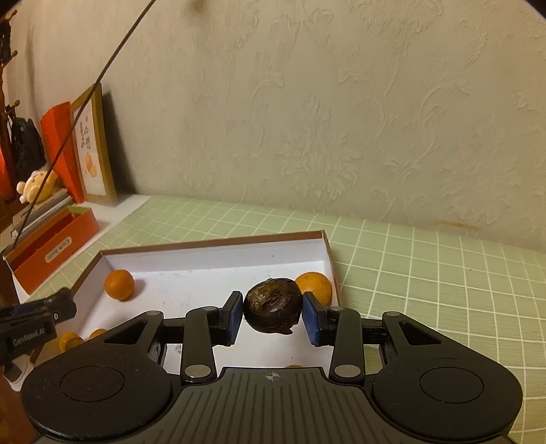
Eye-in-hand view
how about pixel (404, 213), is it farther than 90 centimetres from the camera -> no
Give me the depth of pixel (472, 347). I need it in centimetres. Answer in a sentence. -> Pixel (472, 347) lies at roughly 17.2 centimetres from the camera.
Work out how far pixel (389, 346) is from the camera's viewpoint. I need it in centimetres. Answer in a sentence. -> Pixel (389, 346) lies at roughly 7.2 centimetres from the camera.
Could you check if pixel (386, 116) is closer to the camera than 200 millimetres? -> no
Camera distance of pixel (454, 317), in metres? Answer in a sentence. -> The distance between the lens and pixel (454, 317) is 0.206 metres.
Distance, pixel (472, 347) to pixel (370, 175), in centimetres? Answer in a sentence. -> Pixel (370, 175) lies at a distance from pixel (472, 347) of about 27.3 centimetres.
